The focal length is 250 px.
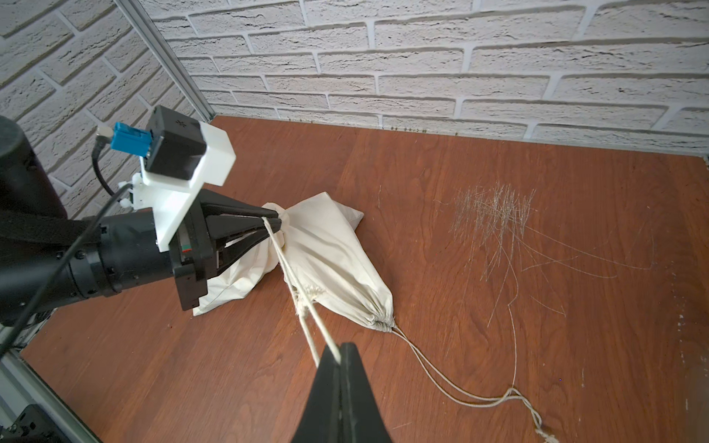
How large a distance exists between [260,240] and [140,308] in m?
0.429

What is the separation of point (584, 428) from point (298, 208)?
446mm

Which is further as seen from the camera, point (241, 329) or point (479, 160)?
point (479, 160)

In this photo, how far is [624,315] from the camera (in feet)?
1.076

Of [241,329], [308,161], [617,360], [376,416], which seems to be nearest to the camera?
[376,416]

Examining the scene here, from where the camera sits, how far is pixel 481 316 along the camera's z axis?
36.3cm

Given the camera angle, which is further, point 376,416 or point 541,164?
point 541,164

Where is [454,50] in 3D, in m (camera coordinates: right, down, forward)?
(0.204, -0.283, 0.451)

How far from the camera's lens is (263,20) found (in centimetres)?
53.9

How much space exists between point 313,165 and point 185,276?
0.444 m

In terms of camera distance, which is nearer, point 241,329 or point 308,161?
point 241,329

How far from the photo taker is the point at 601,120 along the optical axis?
44.6cm

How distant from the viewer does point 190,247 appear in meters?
0.193

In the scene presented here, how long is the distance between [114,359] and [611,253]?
845 mm

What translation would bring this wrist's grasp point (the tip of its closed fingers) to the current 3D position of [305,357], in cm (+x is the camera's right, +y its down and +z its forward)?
(-5.7, 15.2, 29.1)

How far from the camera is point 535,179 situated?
456mm

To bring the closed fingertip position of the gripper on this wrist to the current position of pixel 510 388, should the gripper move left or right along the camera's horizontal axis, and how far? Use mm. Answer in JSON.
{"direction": "right", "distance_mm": 213}

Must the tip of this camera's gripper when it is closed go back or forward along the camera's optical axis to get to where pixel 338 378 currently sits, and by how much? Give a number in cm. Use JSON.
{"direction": "back", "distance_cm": 2.0}

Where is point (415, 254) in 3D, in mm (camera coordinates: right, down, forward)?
(127, 60, 433)

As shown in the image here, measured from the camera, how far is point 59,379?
461mm

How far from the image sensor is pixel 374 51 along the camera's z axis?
50.3cm

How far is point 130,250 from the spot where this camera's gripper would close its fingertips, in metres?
0.185

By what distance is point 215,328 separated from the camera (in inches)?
17.48

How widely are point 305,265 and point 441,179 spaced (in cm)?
31.7

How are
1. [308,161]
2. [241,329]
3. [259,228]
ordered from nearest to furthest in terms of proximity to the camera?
[259,228]
[241,329]
[308,161]

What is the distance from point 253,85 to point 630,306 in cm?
85.9

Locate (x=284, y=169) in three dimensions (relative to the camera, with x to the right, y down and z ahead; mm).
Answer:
(-142, -112, 618)
